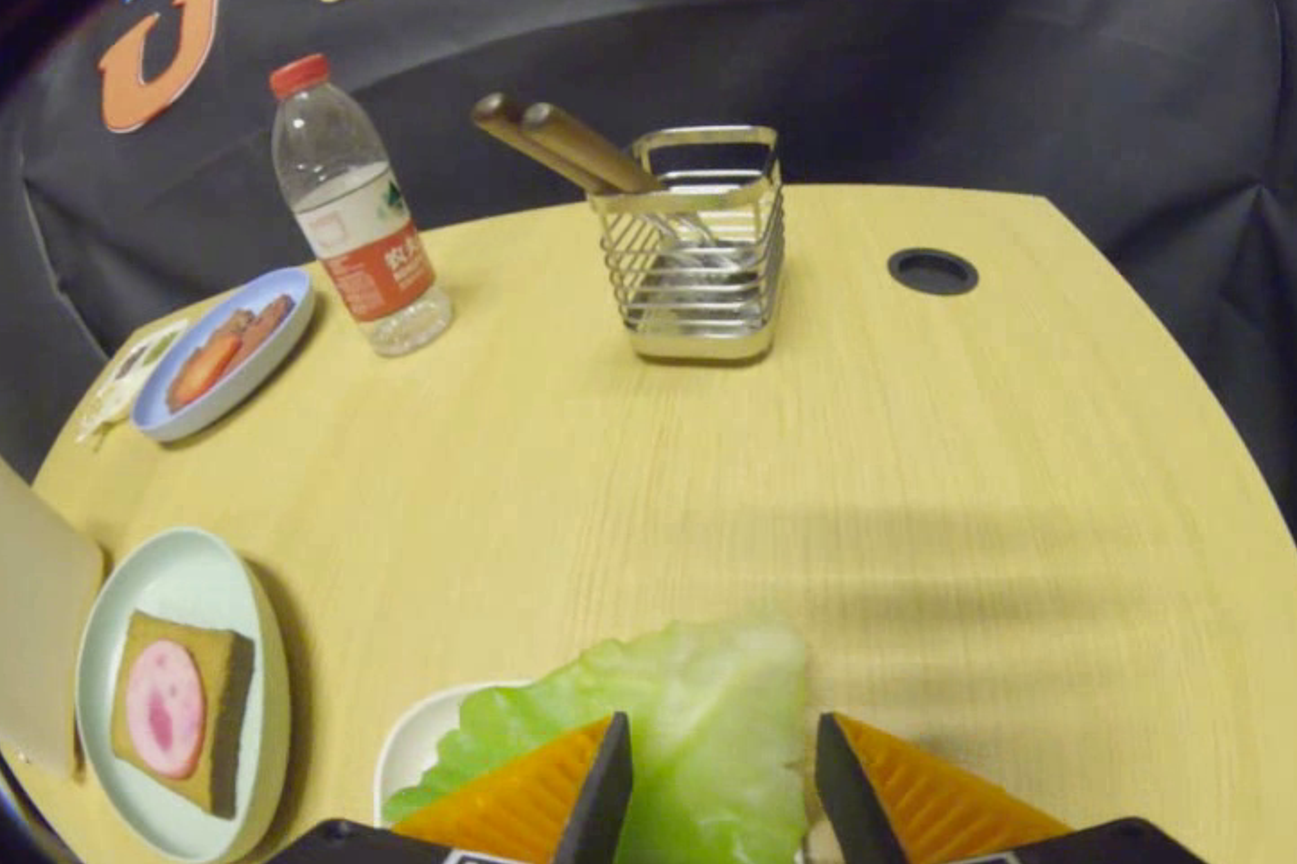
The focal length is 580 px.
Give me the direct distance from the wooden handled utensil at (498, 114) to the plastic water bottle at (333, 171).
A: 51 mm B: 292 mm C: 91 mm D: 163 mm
D
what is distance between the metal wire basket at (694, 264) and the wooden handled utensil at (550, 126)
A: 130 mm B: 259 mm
A
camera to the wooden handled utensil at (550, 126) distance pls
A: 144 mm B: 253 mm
A
